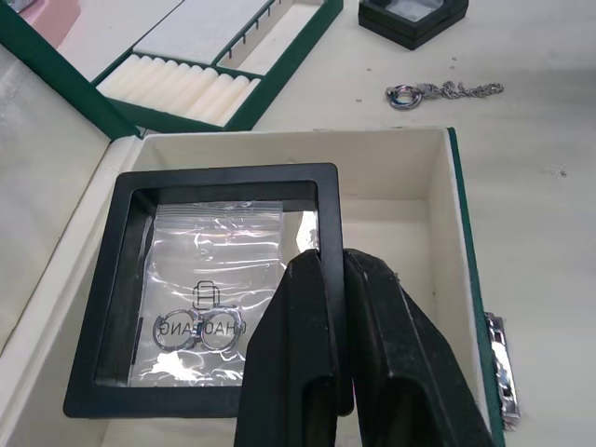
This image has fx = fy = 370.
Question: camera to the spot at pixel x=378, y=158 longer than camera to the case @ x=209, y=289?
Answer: yes

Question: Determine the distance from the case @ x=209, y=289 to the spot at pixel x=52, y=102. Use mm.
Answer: 145 mm

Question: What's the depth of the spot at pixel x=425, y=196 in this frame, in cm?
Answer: 22.0 cm

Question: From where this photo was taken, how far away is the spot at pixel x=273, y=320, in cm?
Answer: 7.2 cm

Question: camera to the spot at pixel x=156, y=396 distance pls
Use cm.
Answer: 9.0 cm

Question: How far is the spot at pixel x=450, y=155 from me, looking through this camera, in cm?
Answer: 16.9 cm

